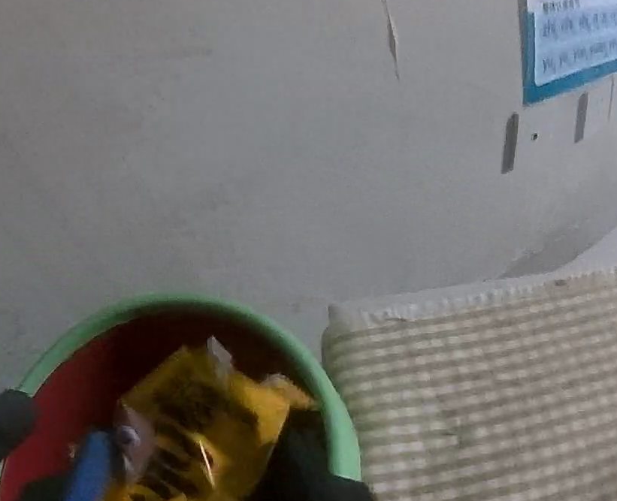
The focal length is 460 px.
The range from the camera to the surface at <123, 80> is 31.4cm.
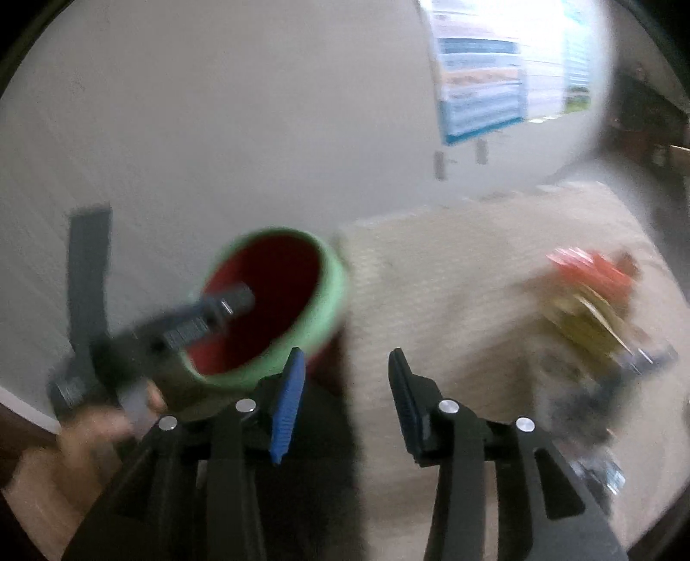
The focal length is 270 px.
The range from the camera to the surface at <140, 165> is 31.0cm.
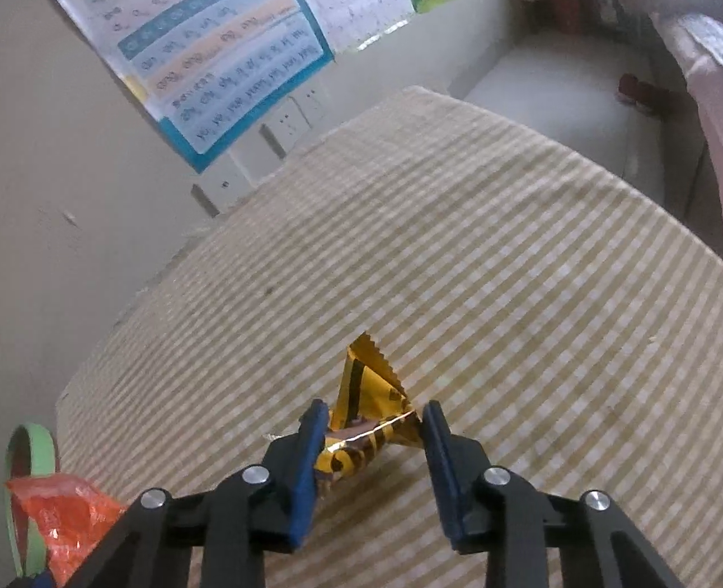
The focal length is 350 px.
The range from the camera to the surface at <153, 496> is 6.2cm.
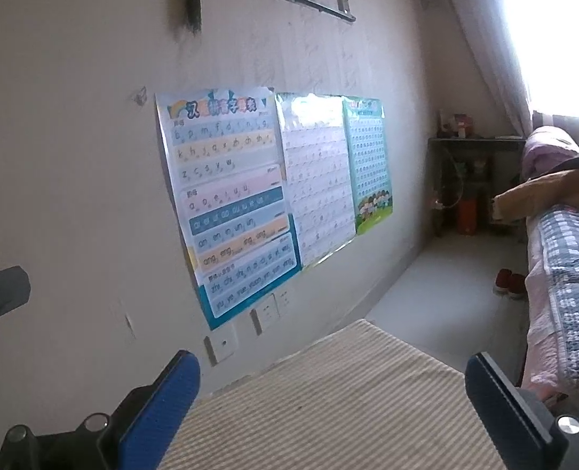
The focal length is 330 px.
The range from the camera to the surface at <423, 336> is 123.1cm.
